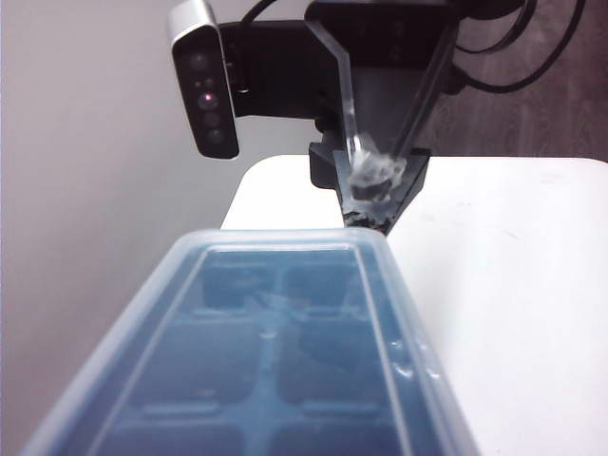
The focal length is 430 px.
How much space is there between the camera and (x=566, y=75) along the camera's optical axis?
1829 mm

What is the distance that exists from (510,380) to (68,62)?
2.479 feet

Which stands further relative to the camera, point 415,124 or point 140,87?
point 140,87

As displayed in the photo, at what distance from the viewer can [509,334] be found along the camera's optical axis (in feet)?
1.193

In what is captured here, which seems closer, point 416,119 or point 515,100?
point 416,119

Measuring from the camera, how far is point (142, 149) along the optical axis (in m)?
0.849

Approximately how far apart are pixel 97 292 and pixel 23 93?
349mm

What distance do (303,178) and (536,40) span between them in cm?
202.9

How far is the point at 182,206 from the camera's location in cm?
97.3

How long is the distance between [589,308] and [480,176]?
19.5 centimetres

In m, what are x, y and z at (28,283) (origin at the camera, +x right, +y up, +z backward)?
(-0.435, -0.084, -0.666)

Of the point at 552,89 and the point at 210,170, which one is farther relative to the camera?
the point at 552,89

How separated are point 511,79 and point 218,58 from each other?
1.998 meters

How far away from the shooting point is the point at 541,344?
1.154 feet

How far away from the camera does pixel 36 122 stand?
654 millimetres

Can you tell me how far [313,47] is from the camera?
19.2cm

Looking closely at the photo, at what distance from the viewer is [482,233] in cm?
44.6

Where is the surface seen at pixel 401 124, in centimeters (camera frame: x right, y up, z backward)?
(3.4, 4.0, -16.5)

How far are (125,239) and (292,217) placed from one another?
45.1 centimetres

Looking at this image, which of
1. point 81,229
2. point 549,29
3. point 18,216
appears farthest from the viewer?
point 549,29

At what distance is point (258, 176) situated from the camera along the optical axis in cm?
60.8

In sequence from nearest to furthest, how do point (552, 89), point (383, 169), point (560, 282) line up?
point (383, 169), point (560, 282), point (552, 89)

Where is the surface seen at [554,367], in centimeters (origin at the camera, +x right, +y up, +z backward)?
(18.8, -10.7, -33.7)
